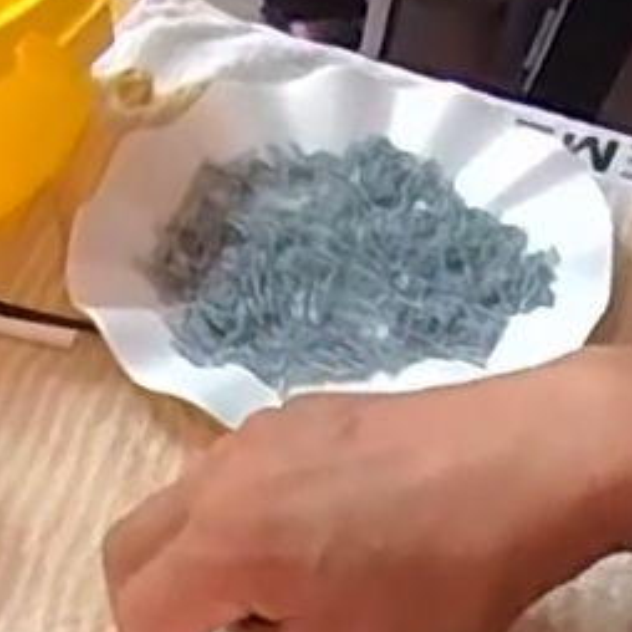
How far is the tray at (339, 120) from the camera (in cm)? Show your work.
Edges: (66, 284), (598, 181)
Physical size ≈ 19.9 cm
Size in pixels = √((598 − 66)² + (284 − 181)²) = 542 px
Focal length ≈ 1400 px
Distance from the camera = focal length × physical size ÷ size in pixels = 1400 × 19.9 ÷ 542 = 51.4 cm
